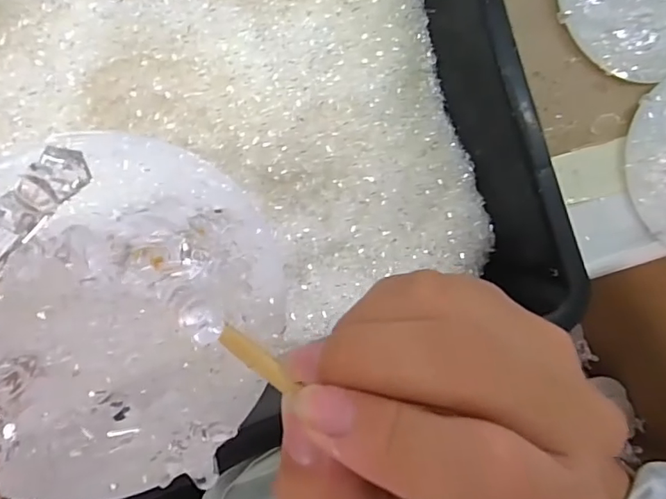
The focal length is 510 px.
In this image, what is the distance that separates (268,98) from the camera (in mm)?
254

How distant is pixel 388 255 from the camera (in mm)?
290

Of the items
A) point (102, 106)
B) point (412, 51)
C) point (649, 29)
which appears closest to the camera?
point (102, 106)

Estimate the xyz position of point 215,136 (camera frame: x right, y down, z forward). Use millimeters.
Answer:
(-63, -61, 265)

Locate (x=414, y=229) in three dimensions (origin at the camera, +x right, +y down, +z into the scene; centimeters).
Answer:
(4.6, -1.3, 29.1)

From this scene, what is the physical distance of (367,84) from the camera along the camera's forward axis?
270mm

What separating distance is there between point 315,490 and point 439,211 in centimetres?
18.5

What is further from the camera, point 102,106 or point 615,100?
point 615,100

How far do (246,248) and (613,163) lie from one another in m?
0.276

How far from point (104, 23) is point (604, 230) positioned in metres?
0.329

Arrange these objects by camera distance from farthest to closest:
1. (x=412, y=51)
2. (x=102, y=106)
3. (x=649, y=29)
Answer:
1. (x=649, y=29)
2. (x=412, y=51)
3. (x=102, y=106)

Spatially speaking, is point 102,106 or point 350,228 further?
point 350,228

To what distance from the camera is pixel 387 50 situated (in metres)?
0.272

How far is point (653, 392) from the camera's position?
2.833 feet

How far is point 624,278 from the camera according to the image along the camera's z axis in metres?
0.797

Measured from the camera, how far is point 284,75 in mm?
254

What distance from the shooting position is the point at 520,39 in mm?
337

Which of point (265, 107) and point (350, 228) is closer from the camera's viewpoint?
point (265, 107)

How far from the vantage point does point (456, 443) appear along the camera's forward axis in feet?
0.369

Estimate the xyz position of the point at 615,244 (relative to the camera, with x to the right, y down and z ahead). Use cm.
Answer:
(19.2, -0.6, 35.1)

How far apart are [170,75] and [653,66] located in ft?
1.034

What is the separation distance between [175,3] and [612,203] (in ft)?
0.995

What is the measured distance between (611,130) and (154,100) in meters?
0.295
